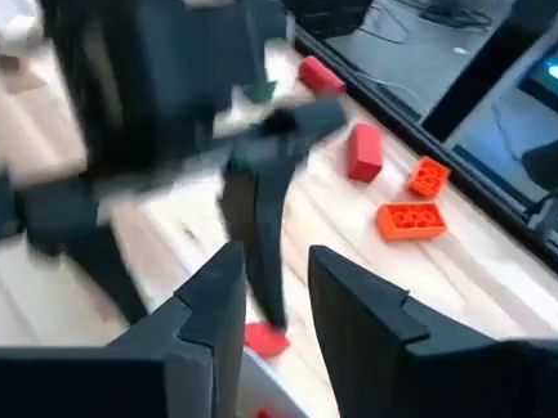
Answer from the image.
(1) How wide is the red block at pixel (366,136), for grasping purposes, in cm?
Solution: Something like 4cm.
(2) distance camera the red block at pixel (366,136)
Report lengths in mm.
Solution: 466mm from the camera.
